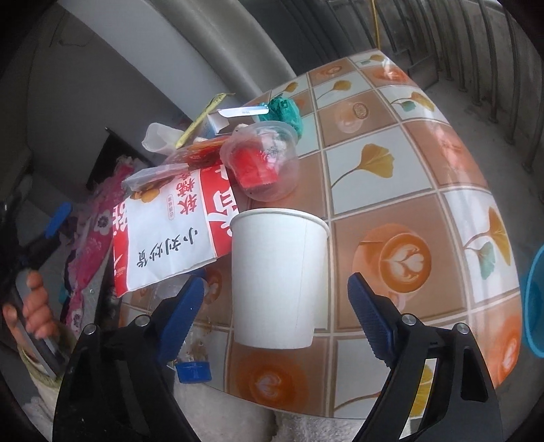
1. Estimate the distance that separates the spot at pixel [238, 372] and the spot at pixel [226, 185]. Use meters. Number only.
0.179
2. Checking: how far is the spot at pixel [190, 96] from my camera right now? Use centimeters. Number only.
77.0
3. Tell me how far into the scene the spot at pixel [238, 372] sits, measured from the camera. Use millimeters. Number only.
154
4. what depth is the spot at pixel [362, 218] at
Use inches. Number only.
6.5
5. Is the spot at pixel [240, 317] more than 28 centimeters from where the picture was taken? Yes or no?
no
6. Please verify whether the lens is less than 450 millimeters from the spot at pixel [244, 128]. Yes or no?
yes
